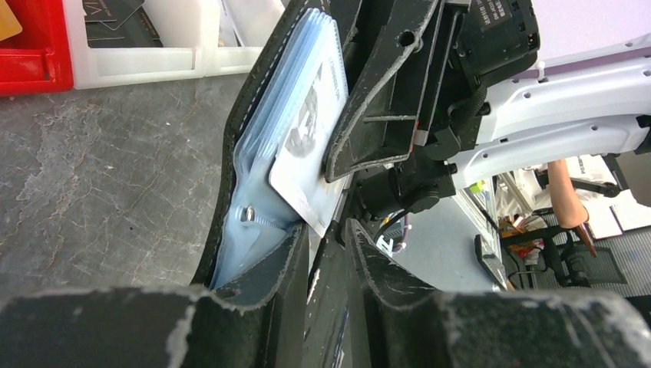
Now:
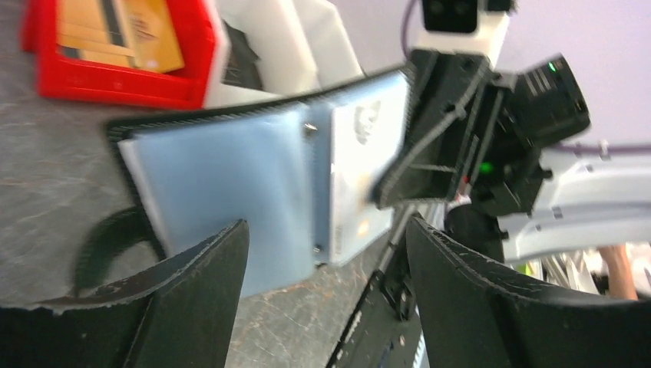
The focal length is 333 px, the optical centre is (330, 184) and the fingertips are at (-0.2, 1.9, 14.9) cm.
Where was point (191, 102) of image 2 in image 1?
[54, 82]
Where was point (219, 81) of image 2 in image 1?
[86, 44]
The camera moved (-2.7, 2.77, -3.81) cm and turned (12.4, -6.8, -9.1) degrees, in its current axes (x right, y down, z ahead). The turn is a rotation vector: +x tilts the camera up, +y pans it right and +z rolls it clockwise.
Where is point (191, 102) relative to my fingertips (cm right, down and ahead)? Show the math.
In image 1: (54, 82)
Lens distortion: small
Corrected for the turn = (54, 82) rotated by (-12.4, 6.8, 9.1) degrees = (138, 128)
Parallax in x = 138 - 191 = -53 px
Pixels from centre = 138 - 330 = -192 px
Depth = (focal length × move right - pixels from centre × move ahead) / parallax = (333 × (-2.7) - (-192) × (-3.81)) / (-53) = (-899.1 - 731.52) / (-53) = -1630.62 / (-53) = 30.8 cm
Right of the camera ≈ -13.0 cm
Down from the camera ≈ -7.7 cm
Offset = (right, down, depth) - fingertips = (-13.0, -7.7, 30.8) - (-0.2, 1.9, 14.9) = (-12.8, -9.6, 15.9) cm
Is that point where the fingertips would close? no
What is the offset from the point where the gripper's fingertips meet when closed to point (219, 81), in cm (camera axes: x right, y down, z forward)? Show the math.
In image 1: (86, 44)
Lens distortion: small
Corrected for the turn = (86, 44) rotated by (-12.4, 6.8, 9.1) degrees = (172, 101)
Parallax in x = 172 - 219 = -47 px
Pixels from centre = 172 - 330 = -158 px
Depth = (focal length × move right - pixels from centre × move ahead) / parallax = (333 × (-2.7) - (-158) × (-3.81)) / (-47) = (-899.1 - 601.98) / (-47) = -1501.08 / (-47) = 31.9 cm
Right of the camera ≈ -10.8 cm
Down from the camera ≈ -10.0 cm
Offset = (right, down, depth) - fingertips = (-10.8, -10.0, 31.9) - (-0.2, 1.9, 14.9) = (-10.6, -11.9, 17.0) cm
Is that point where the fingertips would close? no
